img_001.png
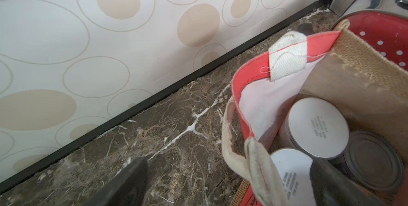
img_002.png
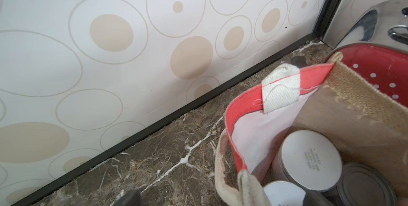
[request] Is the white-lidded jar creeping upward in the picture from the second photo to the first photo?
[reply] Yes.
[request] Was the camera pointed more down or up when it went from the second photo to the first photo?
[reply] Down.
